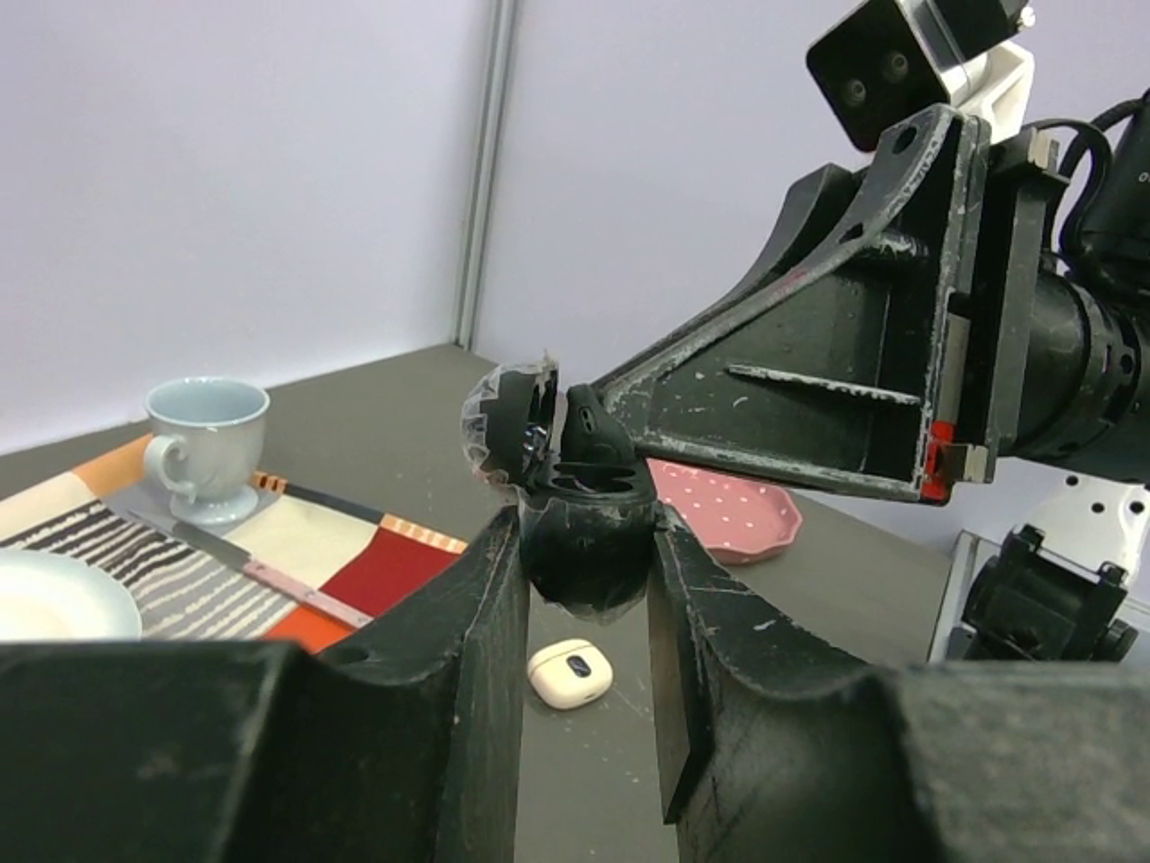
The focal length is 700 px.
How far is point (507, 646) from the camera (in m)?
0.10
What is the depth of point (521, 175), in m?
0.96
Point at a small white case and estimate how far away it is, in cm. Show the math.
Pixel: (568, 673)
Edge pixels: (534, 689), (605, 658)
Apparent size = √((605 - 534)² + (689 - 658)²) = 77 px
Actual size ≈ 5.2 cm
Depth = focal length · actual size / apparent size = 700 · 5.2 / 77 = 47.3 cm
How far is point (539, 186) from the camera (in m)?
0.95
